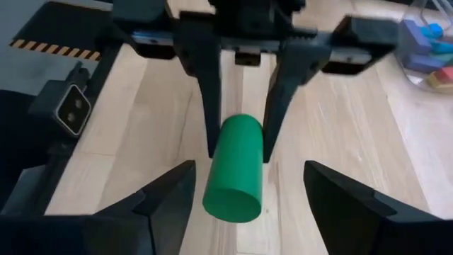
Aligning the claw with the green cylinder at 231,199 in the tool frame takes 0.4 inches to the left and 0.5 inches down.
Measured from the camera, the green cylinder at 231,199 is 4.3 inches away.
